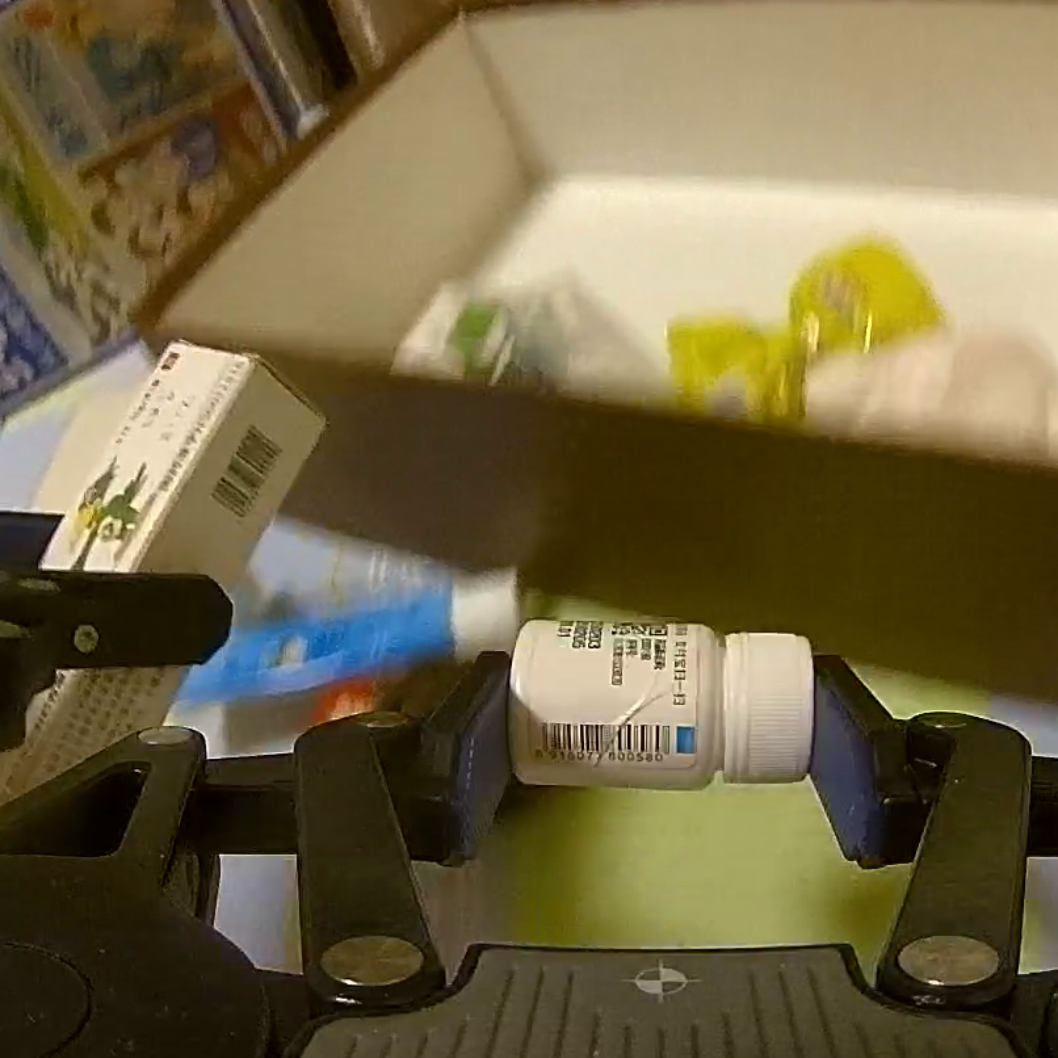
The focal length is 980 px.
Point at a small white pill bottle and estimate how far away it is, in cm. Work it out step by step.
Pixel: (607, 704)
Edge pixels: (510, 702), (813, 708)
Apparent span = sqrt((813 - 510)^2 + (708 - 702)^2) = 303 px
Real span: about 3.8 cm
Depth = focal length * real span / apparent span = 980 * 3.8 / 303 = 12.3 cm
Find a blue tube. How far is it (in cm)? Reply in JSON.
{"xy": [307, 650], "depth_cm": 32.7}
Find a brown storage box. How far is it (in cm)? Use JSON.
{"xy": [672, 147], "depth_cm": 49.0}
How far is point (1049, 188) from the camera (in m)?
0.42
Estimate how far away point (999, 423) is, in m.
0.28
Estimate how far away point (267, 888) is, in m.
0.29
